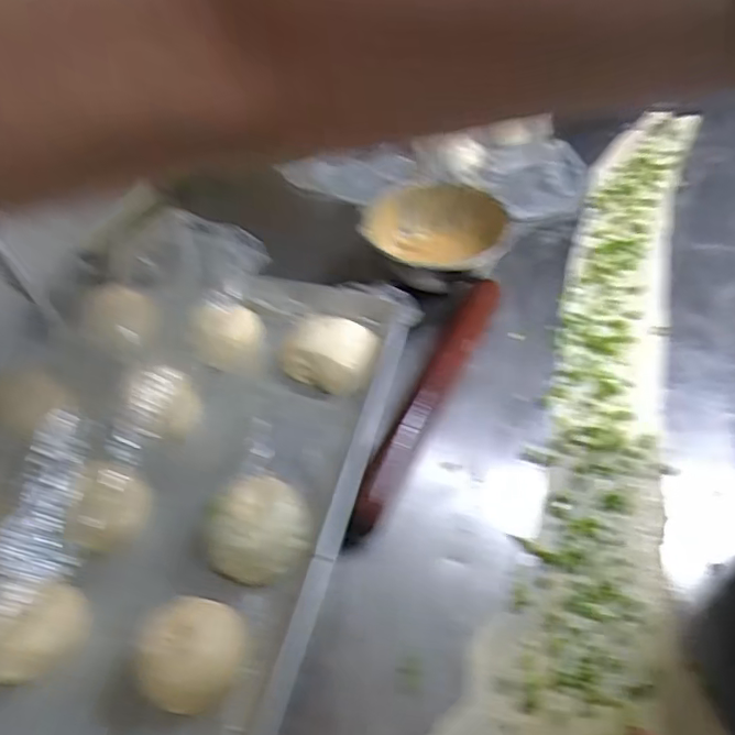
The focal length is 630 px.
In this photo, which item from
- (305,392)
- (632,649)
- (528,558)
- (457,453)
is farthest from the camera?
(305,392)

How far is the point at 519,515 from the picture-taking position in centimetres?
53.3

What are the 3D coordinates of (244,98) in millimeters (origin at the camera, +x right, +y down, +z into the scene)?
(-30, -67, 157)

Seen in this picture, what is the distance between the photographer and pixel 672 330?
0.672 meters

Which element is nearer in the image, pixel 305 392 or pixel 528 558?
pixel 528 558

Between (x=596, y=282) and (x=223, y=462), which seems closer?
(x=223, y=462)

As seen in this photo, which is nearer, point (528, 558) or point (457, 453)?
point (528, 558)

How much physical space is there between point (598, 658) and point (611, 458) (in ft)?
0.586

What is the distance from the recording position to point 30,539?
17.56 inches

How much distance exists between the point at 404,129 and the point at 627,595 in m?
0.437

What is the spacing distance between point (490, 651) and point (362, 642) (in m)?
0.093

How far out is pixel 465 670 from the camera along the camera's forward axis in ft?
1.480

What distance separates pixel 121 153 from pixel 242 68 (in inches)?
1.49

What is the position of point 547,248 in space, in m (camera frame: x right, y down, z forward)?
(0.226, -0.150, 0.797)

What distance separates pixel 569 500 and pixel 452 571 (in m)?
0.122

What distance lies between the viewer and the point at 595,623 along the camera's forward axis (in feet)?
1.542

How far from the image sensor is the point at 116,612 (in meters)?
0.488

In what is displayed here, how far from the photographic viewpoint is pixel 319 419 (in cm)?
60.5

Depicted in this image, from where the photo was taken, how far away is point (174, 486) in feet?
1.823

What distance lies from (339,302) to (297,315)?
0.050 metres

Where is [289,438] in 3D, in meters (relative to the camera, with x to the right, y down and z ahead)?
(-0.073, 0.067, 0.600)

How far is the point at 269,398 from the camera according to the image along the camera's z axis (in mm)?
645

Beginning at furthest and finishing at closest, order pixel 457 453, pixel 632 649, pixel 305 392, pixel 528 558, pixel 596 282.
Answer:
pixel 596 282, pixel 305 392, pixel 457 453, pixel 528 558, pixel 632 649
